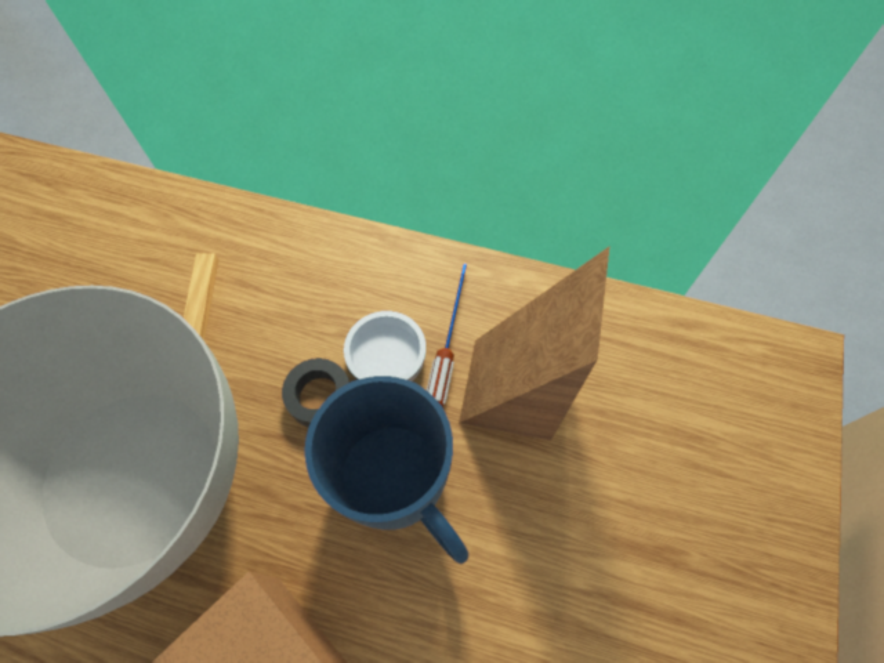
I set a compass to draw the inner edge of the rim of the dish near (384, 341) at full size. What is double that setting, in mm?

57

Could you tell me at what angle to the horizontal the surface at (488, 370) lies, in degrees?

66

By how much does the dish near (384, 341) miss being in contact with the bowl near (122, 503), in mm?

92

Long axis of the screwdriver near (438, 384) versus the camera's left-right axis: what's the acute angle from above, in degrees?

78

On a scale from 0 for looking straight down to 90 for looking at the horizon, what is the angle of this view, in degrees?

25

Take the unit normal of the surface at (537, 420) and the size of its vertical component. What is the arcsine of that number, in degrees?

0

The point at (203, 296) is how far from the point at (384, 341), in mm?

159

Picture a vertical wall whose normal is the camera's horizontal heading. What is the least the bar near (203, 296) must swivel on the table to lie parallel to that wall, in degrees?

90

